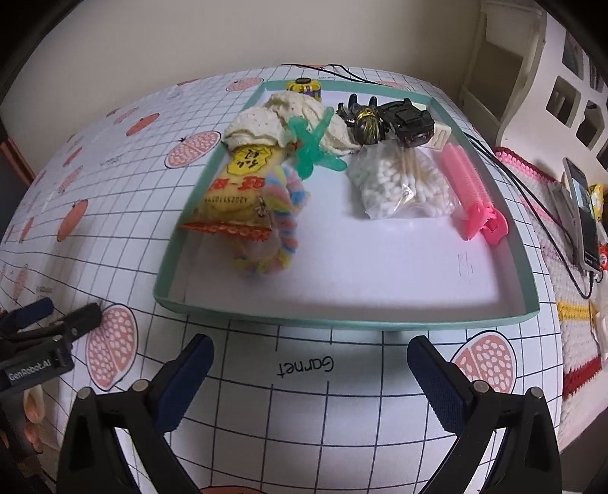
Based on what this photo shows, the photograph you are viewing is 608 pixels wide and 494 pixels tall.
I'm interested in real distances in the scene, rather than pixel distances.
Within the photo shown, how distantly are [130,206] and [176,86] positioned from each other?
42.4cm

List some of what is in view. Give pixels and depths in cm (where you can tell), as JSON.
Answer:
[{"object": "pink hair roller clip", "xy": [475, 198], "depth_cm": 13.9}, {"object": "yellow snack packet", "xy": [236, 186], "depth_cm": 12.6}, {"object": "pastel fuzzy ring", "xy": [283, 224]}, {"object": "teal-rimmed tray", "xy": [342, 323], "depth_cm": 9.9}, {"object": "phone", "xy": [581, 217]}, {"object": "black toy car", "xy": [407, 122], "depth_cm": 13.9}]

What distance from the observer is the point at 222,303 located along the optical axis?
13.2 centimetres

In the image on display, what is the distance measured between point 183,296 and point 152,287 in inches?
1.25

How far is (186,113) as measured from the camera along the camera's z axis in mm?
268

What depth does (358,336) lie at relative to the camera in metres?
0.12

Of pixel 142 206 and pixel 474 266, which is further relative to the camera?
pixel 142 206

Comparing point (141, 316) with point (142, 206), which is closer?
point (141, 316)

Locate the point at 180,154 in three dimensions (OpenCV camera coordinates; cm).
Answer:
(-14.3, -12.7, 21.1)

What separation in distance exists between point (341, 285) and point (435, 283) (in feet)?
0.20

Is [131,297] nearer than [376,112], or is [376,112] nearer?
[131,297]

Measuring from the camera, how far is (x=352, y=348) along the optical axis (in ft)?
0.40

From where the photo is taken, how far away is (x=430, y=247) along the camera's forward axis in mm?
146

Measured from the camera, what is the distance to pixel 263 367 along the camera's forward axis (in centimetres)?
11.7

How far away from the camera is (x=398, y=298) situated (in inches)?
5.15

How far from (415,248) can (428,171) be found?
0.06 meters

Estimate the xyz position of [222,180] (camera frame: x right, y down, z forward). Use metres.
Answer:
(-0.053, -0.054, 0.130)

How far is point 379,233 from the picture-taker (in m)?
0.15
